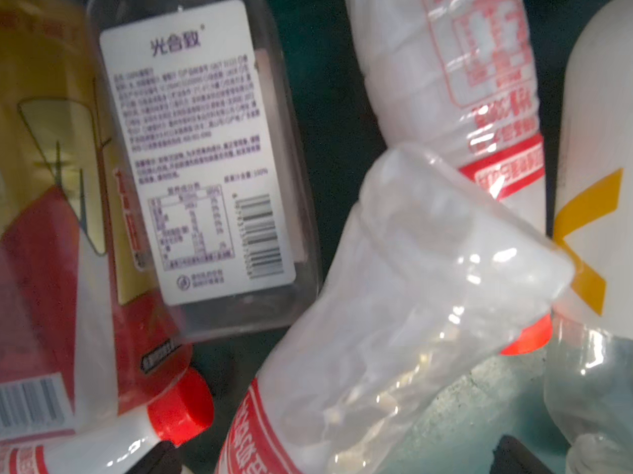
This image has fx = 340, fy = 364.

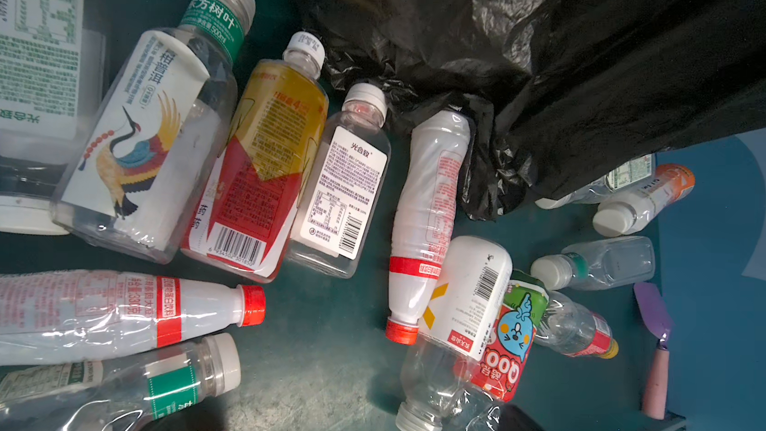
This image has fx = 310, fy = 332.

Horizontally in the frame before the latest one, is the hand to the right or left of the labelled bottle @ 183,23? right
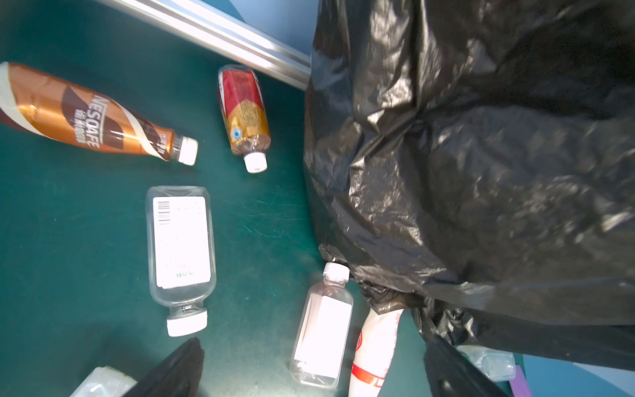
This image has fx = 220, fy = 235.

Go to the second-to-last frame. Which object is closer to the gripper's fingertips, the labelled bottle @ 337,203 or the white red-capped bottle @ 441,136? labelled bottle
